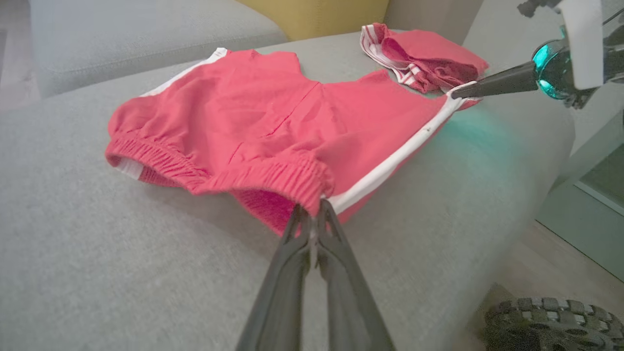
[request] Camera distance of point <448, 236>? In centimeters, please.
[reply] 22.1cm
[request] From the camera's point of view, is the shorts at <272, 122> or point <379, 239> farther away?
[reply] the shorts at <272, 122>
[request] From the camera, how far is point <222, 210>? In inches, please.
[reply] 7.5in
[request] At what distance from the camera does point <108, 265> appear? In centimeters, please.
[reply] 15.6cm
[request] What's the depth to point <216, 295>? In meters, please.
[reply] 0.157m
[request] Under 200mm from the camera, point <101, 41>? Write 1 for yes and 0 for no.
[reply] 0
